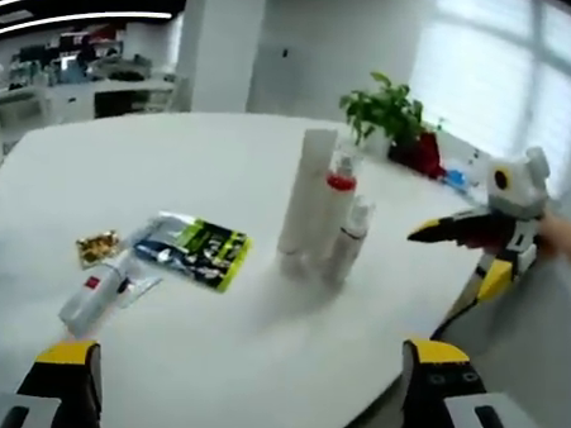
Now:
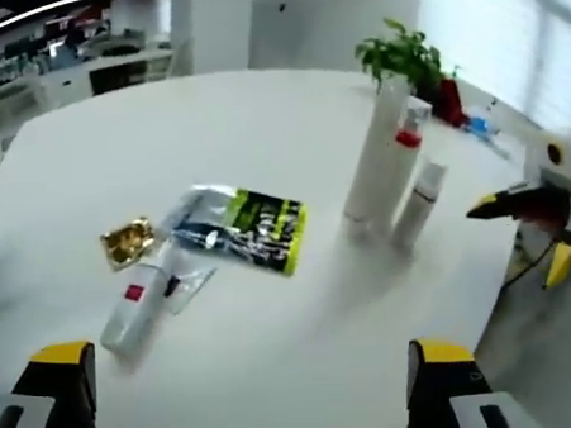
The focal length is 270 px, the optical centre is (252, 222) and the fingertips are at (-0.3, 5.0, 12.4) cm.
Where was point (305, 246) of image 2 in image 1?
[241, 270]
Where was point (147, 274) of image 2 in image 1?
[104, 271]
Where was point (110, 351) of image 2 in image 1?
[65, 323]
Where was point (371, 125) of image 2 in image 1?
[300, 169]
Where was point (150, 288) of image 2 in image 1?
[105, 283]
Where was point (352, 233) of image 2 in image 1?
[284, 264]
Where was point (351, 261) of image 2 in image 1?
[281, 287]
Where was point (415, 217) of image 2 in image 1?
[343, 254]
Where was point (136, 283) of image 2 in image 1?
[94, 275]
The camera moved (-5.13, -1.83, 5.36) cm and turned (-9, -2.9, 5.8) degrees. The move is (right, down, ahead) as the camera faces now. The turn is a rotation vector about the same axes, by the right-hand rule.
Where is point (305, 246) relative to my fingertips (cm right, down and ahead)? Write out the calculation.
In image 1: (241, 270)
Lens distortion: small
Without the rotation = (241, 270) rotated by (9, 2.9, -5.8) degrees = (257, 227)
Disparity in x = 257 - 305 = -48 px
Pixels from centre = 257 - 252 = 5 px
Depth = (focal length * move right - pixels from centre * move ahead) / disparity = (270 * (-5.13) - 5 * 5.36) / (-48) = (-1385.1 - 26.8) / (-48) = -1411.9 / (-48) = 29.4 cm
Right of the camera = (x - centre x) * depth / focal length = (305 - 252) * 29.4 / 270 = 5.8 cm
Down from the camera = (y - centre y) * depth / focal length = (246 - 222) * 29.4 / 270 = 2.6 cm
Offset = (right, down, depth) - fingertips = (5.8, 2.6, 29.4) - (-0.3, 5.0, 12.4) = (6.1, -2.4, 17.0) cm
Is that point where the fingertips would close? no
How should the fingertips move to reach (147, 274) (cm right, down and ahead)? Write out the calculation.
In image 1: (104, 271)
Lens distortion: too large to triangulate
Depth by eye ~ 21.9 cm
Right of the camera ~ -9.2 cm
Down from the camera ~ 4.5 cm
Offset = (right, down, depth) - fingertips = (-9.2, 4.5, 21.9) - (-0.3, 5.0, 12.4) = (-8.9, -0.5, 9.5) cm
Is that point where the fingertips would close? no
